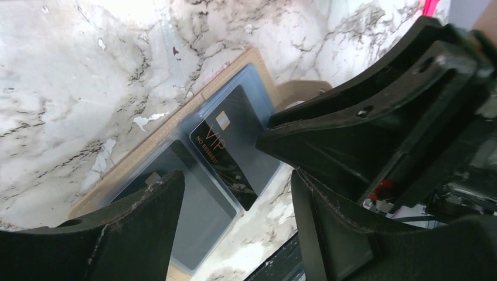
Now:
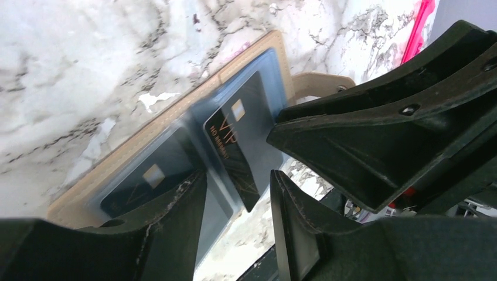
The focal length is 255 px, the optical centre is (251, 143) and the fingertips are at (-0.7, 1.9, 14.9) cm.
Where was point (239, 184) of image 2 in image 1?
[233, 186]
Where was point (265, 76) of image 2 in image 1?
[248, 89]
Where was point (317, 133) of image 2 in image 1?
[296, 137]
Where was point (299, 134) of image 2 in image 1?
[280, 140]
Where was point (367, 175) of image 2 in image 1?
[344, 172]
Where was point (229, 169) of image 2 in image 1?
[220, 173]
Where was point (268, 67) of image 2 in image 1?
[250, 80]
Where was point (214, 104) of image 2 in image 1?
[198, 117]
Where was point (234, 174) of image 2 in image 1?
[227, 177]
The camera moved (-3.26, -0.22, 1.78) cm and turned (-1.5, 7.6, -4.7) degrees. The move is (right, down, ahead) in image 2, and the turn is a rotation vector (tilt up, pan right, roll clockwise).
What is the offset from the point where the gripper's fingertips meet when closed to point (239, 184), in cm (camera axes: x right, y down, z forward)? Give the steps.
Match in image 1: (233, 186)
Lens distortion: small
Corrected for the turn = (233, 186) rotated by (1.5, -7.6, 4.7) degrees = (195, 177)
Parallax in x = 195 - 239 = -44 px
Pixels from centre = 195 - 251 = -56 px
Depth = (focal length * move right - pixels from centre * move ahead) / parallax = (255 * (-3.26) - (-56) * 1.78) / (-44) = (-831.3 - (-99.68)) / (-44) = -731.62 / (-44) = 16.6 cm
Right of the camera = (x - centre x) * depth / focal length = (239 - 251) * 16.6 / 255 = -0.8 cm
Down from the camera = (y - centre y) * depth / focal length = (184 - 143) * 16.6 / 255 = 2.7 cm
From the fingertips = (right, down, depth) - fingertips = (-0.8, 2.7, 16.6) - (-0.7, 1.9, 14.9) = (-0.1, 0.8, 1.7) cm
Is that point where the fingertips would close? maybe
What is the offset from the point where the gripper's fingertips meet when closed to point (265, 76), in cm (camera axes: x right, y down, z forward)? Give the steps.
Match in image 1: (248, 89)
Lens distortion: small
Corrected for the turn = (248, 89) rotated by (1.5, -7.6, 4.7) degrees = (219, 80)
Parallax in x = 219 - 265 = -46 px
Pixels from centre = 219 - 251 = -32 px
Depth = (focal length * move right - pixels from centre * move ahead) / parallax = (255 * (-3.26) - (-32) * 1.78) / (-46) = (-831.3 - (-56.96)) / (-46) = -774.34 / (-46) = 16.8 cm
Right of the camera = (x - centre x) * depth / focal length = (265 - 251) * 16.8 / 255 = 0.9 cm
Down from the camera = (y - centre y) * depth / focal length = (76 - 143) * 16.8 / 255 = -4.4 cm
From the fingertips = (right, down, depth) - fingertips = (0.9, -4.4, 16.8) - (-0.7, 1.9, 14.9) = (1.6, -6.3, 1.9) cm
Is that point where the fingertips would close? no
